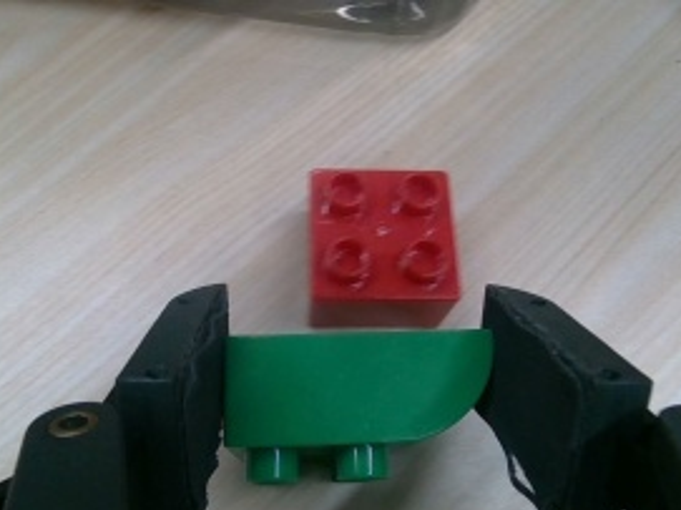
Looking at the green brick @ 348,388, how wide is it, in millimetres? Leave out the unit.
=> 24
From the image, estimate how long the green brick @ 348,388 really is. (Unit: millimetres) Leave out the unit.
=> 41
